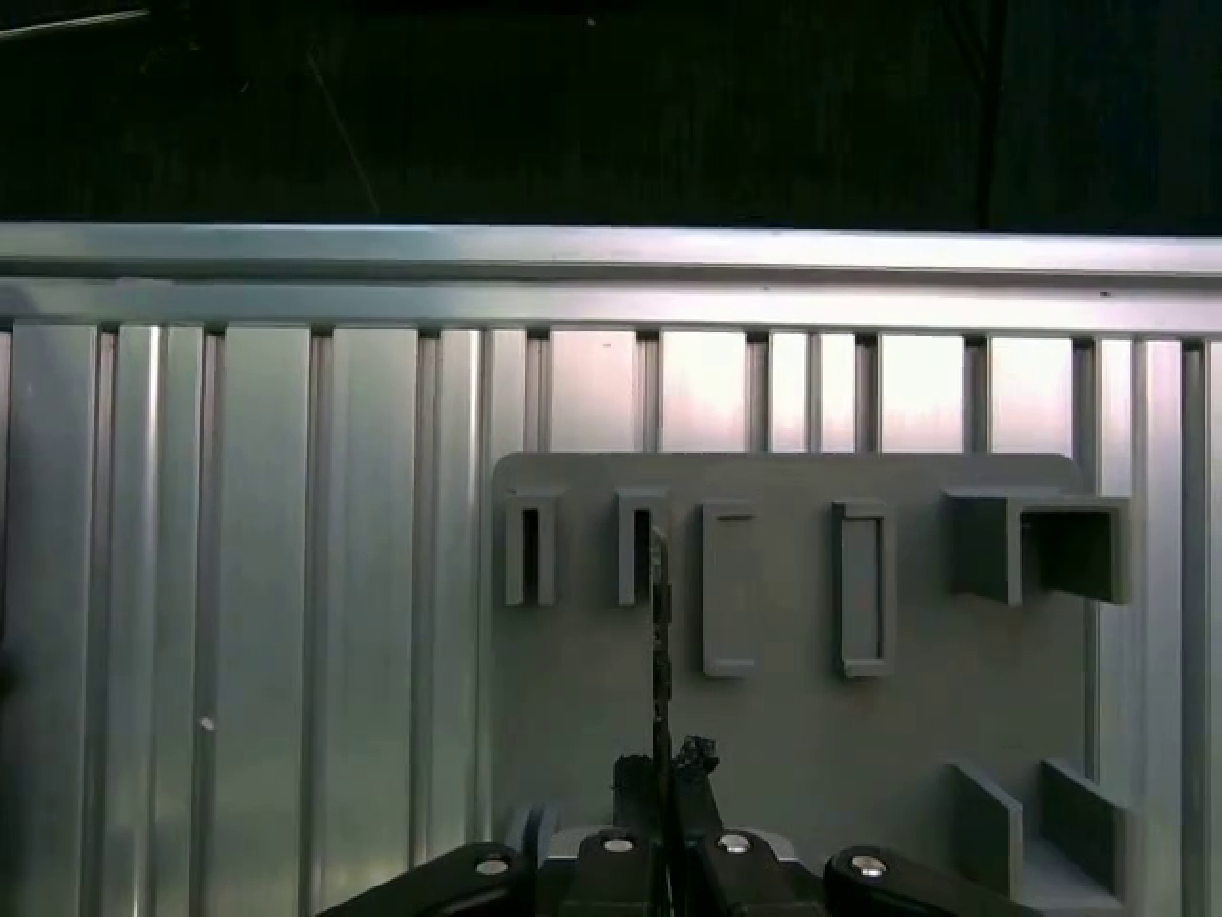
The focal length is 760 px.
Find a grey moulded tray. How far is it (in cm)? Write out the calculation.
Pixel: (881, 625)
Opposite edges: (492, 682), (1084, 685)
Span in pixels = √((1084 - 492)² + (685 - 682)²) = 592 px
Physical span ≈ 20.7 cm
Distance = focal length · physical span / span in pixels = 760 · 20.7 / 592 = 26.6 cm
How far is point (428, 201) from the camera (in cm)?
109.4
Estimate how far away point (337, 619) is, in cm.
27.1
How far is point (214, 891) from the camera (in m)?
0.271
